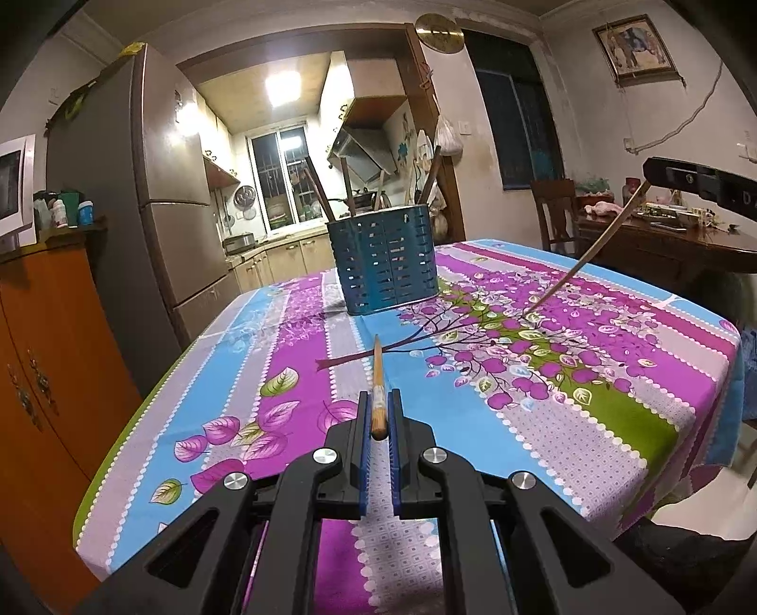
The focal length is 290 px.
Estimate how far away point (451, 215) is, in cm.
162.2
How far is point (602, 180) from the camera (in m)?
1.473
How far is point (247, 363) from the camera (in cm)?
35.1
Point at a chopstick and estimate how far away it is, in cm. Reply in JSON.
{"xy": [379, 430], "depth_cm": 10.8}
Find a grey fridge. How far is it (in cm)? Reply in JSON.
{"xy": [164, 280], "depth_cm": 72.8}
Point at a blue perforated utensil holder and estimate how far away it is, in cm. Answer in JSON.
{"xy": [382, 250], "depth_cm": 39.7}
